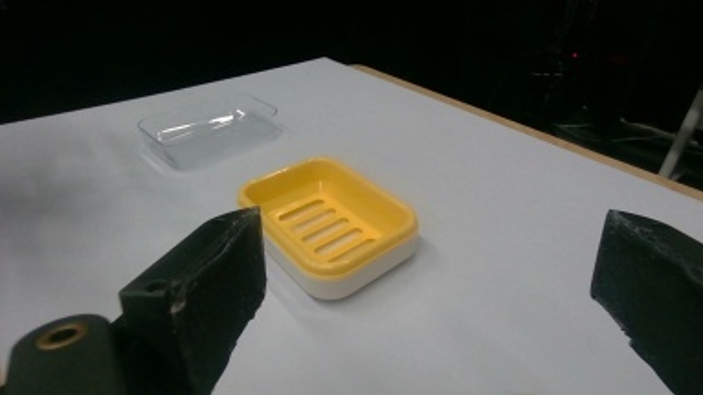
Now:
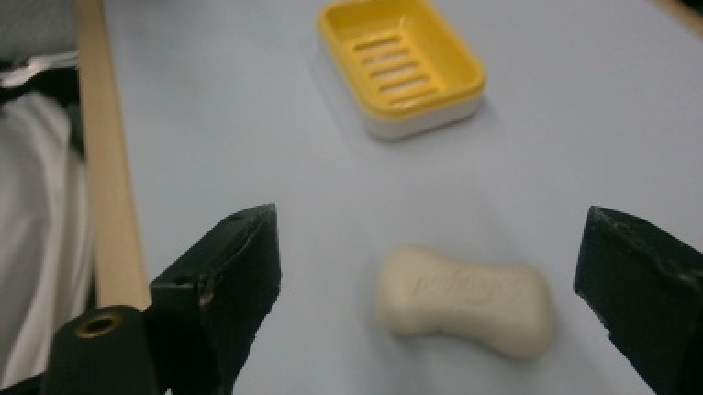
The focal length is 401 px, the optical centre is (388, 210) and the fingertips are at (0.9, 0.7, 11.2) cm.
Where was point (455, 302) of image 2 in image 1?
out of view
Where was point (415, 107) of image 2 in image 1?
[357, 259]
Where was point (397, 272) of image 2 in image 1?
out of view
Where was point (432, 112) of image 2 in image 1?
[374, 261]
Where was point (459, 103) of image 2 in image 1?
[399, 246]
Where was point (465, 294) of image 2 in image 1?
out of view
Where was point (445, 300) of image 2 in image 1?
out of view
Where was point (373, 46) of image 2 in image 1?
[298, 212]
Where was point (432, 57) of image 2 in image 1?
[359, 212]
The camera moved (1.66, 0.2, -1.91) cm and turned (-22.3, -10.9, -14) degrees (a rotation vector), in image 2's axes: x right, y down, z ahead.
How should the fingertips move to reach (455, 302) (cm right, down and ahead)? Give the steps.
In image 1: out of view, so can't triangulate
Depth by eye: about 19.9 cm
Right of the camera = (x - centre x) * depth / focal length = (455 - 388) * 19.9 / 401 = 3.3 cm
Down from the camera = (y - centre y) * depth / focal length = (302 - 210) * 19.9 / 401 = 4.6 cm
From the fingertips = (right, down, depth) - fingertips = (3.3, 4.6, 19.9) - (0.9, 0.7, 11.2) = (2.4, 3.9, 8.7) cm
Between the fingers? no
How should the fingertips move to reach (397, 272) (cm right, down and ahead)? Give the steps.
In image 1: out of view, so can't triangulate
Depth by eye: about 20.9 cm
Right of the camera = (x - centre x) * depth / focal length = (397 - 388) * 20.9 / 401 = 0.5 cm
Down from the camera = (y - centre y) * depth / focal length = (272 - 210) * 20.9 / 401 = 3.2 cm
From the fingertips = (right, down, depth) - fingertips = (0.5, 3.2, 20.9) - (0.9, 0.7, 11.2) = (-0.4, 2.5, 9.7) cm
Between the fingers? no
